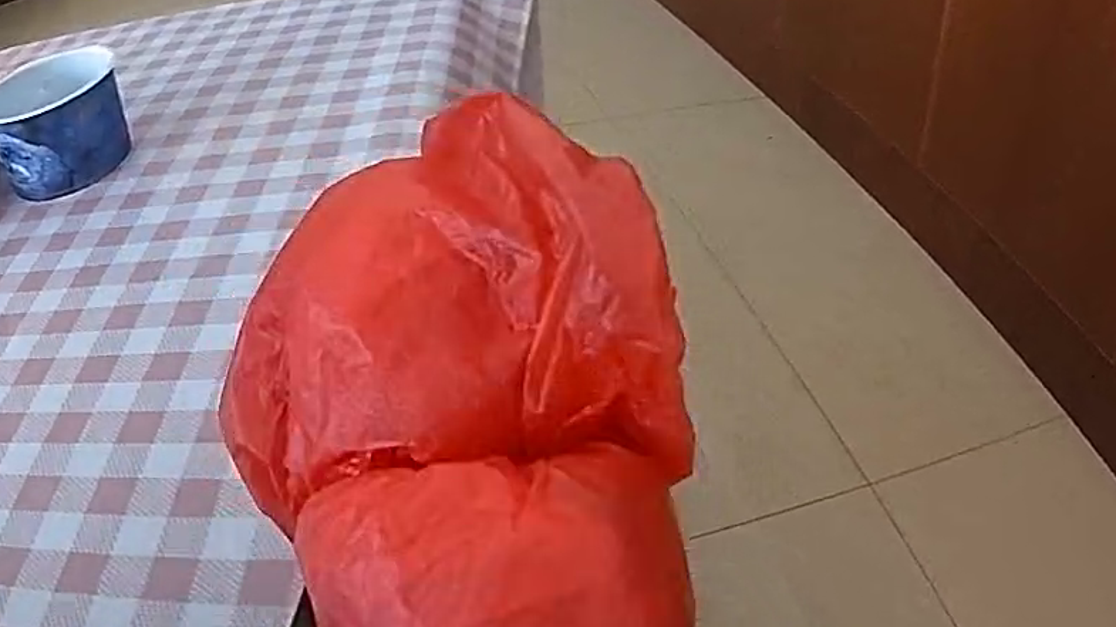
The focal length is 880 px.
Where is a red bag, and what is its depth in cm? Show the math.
Pixel: (478, 447)
Edges: (300, 574), (695, 428)
Apparent span = √((695 − 300)² + (574 − 428)²) = 421 px
True span ≈ 5.0 cm
Distance = focal length × true span ÷ apparent span = 880 × 5.0 ÷ 421 = 10.5 cm
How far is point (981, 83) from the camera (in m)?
0.816
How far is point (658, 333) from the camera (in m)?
0.099
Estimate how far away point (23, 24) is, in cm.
220.5
